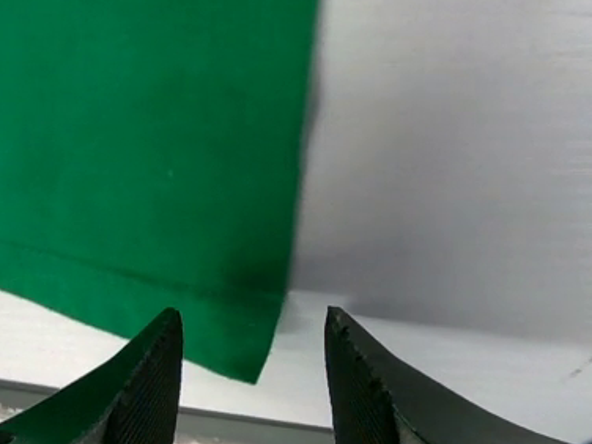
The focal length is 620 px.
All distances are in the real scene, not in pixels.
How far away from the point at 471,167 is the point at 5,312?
0.148 m

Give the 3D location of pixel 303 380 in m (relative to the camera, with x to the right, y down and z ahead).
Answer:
(0.002, 0.044, 0.172)

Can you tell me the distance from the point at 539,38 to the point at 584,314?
0.206 ft

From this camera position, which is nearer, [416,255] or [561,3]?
[561,3]

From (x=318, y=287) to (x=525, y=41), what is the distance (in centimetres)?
7.2

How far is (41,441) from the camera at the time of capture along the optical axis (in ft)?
0.231

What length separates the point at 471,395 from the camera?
159mm

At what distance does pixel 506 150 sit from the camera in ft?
0.388

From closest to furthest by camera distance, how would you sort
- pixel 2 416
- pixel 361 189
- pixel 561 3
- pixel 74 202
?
pixel 561 3, pixel 361 189, pixel 74 202, pixel 2 416

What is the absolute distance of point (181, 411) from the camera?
0.197 m

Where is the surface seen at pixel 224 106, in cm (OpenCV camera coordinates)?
(-1.4, -2.3, 12.4)

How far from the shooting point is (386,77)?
11.5cm

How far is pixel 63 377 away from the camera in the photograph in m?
0.203

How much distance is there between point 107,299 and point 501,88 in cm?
11.7

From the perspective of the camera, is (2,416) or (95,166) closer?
(95,166)

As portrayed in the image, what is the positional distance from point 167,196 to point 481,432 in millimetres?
91

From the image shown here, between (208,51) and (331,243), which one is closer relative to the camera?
(208,51)

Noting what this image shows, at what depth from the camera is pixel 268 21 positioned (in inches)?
4.36

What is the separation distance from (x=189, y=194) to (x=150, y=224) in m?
0.016

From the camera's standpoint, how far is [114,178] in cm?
14.4

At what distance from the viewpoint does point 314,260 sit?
0.146 metres

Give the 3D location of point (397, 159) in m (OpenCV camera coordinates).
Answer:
(0.020, -0.012, 0.125)

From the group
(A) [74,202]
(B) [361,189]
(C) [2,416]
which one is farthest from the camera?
(C) [2,416]
